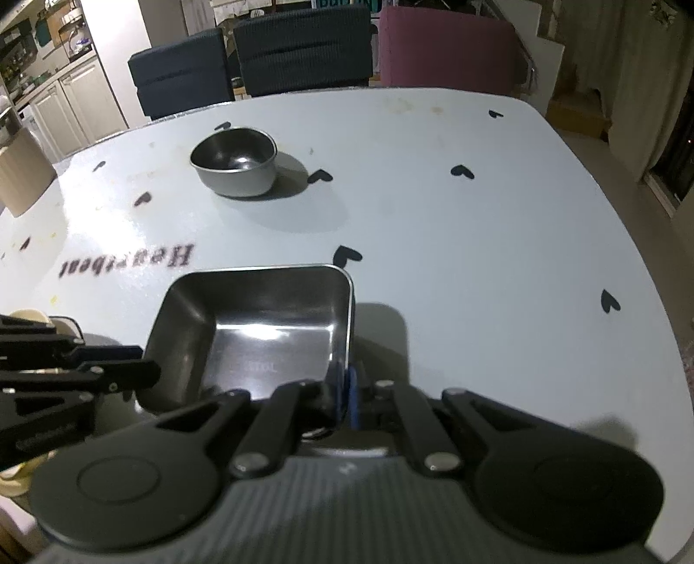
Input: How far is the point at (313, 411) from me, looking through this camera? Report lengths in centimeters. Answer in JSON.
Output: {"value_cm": 8.5}
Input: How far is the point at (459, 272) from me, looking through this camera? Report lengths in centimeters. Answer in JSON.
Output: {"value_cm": 23.1}
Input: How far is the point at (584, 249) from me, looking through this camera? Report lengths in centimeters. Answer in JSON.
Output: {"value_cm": 23.8}
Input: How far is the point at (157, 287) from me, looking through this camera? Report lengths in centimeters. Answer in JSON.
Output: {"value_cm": 23.7}
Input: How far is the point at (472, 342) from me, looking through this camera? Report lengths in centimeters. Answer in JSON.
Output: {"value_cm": 20.1}
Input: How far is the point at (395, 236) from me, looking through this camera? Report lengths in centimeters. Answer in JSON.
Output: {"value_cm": 25.1}
